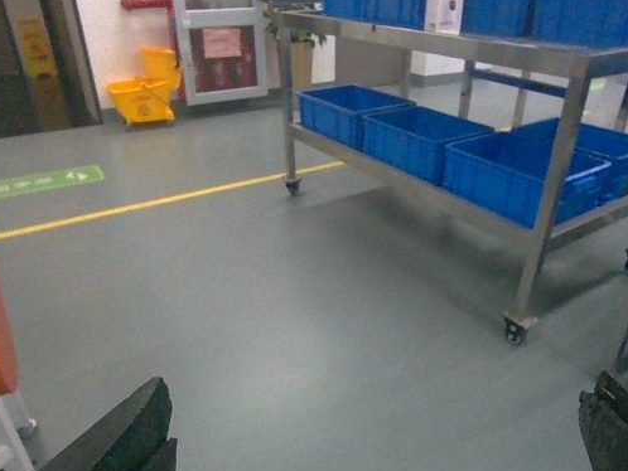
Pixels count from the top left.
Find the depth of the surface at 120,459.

approximately 0.08 metres

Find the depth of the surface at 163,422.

approximately 0.09 metres

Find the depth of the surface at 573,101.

approximately 1.24 metres

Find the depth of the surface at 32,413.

approximately 1.42 metres

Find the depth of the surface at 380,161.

approximately 2.04 metres

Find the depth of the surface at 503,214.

approximately 1.58 metres

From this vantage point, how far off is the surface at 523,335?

approximately 1.58 metres

